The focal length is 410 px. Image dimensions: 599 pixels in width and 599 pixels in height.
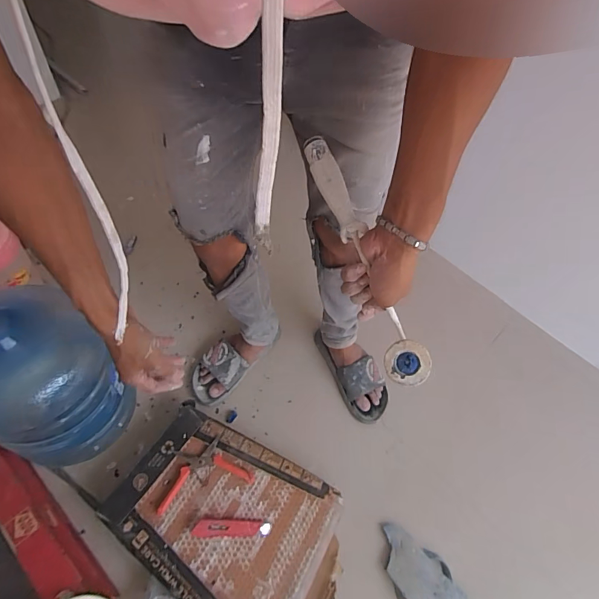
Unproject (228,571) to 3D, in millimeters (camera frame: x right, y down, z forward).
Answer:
(-131, 503, 773)

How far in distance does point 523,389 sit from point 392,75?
953 millimetres

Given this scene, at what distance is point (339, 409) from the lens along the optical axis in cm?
105.1

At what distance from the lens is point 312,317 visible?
3.692ft

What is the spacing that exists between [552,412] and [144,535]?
102.7cm

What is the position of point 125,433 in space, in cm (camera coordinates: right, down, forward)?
(-39.4, 30.3, 93.9)

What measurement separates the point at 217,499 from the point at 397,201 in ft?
2.297

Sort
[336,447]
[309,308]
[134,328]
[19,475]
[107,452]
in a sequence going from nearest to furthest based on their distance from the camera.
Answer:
[134,328], [19,475], [107,452], [336,447], [309,308]

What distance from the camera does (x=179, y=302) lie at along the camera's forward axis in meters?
1.143

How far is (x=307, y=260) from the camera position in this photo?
44.72 inches

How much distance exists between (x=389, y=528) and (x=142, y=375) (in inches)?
26.35

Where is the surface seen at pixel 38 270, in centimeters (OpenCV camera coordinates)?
(-65.6, -7.5, 103.6)

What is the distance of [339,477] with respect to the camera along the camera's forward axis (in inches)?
38.65

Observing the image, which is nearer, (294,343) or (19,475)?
(19,475)

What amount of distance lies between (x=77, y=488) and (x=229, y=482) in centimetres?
32.2

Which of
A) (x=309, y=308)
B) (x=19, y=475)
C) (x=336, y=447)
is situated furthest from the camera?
(x=309, y=308)

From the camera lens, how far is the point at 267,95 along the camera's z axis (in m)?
0.172

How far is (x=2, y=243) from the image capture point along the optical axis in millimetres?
901

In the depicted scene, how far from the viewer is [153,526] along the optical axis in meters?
0.791

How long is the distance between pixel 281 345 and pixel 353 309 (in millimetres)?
242

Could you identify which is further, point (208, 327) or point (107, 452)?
point (208, 327)

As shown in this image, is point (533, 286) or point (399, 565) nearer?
point (399, 565)

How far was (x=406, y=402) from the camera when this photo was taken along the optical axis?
1.040m
